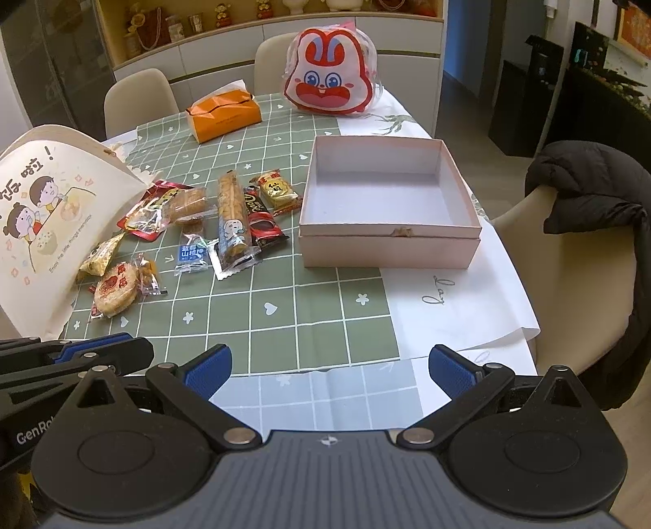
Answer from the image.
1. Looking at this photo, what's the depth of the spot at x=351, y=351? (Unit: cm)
About 29.1cm from the camera.
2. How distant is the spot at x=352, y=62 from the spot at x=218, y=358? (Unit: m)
I get 0.620m.
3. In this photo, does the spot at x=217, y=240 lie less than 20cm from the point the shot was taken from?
no
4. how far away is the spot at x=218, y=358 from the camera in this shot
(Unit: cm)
11.5cm or so.
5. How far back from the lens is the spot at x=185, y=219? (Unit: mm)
370mm from the camera.
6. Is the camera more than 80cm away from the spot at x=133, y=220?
no
